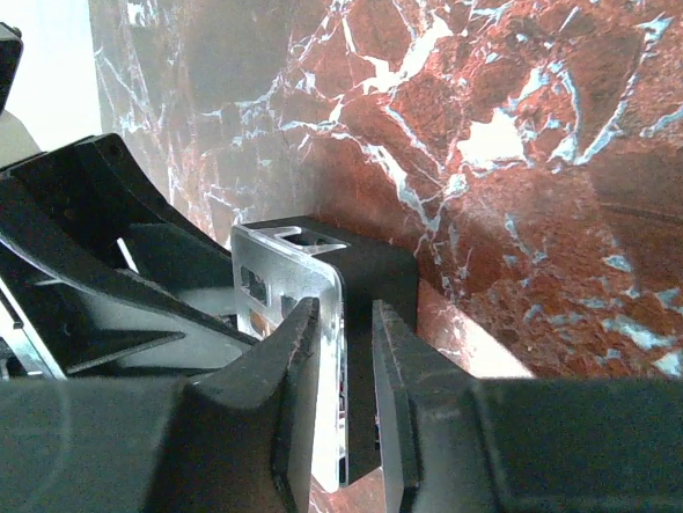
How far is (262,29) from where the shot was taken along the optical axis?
8.56 inches

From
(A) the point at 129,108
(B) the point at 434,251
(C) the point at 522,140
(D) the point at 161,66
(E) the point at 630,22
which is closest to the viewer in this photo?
(E) the point at 630,22

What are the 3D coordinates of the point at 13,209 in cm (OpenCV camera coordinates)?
(-11.7, -1.7, 16.3)

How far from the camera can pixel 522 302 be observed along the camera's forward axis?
5.06 inches

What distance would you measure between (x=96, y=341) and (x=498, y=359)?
0.159 m

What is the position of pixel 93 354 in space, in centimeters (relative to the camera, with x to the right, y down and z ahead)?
(-10.2, 4.0, 18.8)

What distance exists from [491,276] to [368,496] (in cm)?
14.1

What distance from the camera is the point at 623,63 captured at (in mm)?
96

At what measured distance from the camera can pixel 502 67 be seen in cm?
12.0

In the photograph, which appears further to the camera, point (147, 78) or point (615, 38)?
point (147, 78)

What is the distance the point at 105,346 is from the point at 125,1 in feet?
1.136

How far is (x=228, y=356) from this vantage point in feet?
0.630

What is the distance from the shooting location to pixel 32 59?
1.746ft

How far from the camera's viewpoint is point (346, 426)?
0.503ft

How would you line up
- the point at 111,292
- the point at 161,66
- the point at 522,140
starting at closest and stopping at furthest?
the point at 522,140 → the point at 111,292 → the point at 161,66

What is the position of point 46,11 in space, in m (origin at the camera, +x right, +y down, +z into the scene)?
(-0.330, -0.275, 0.510)

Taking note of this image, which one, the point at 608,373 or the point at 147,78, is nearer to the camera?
the point at 608,373

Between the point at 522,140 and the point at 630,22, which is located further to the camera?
the point at 522,140

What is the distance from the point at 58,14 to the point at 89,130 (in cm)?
14.0

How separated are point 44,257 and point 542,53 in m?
0.174

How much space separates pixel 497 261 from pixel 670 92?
0.059 metres

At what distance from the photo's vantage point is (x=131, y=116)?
456 millimetres

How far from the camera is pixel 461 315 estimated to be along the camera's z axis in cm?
14.9
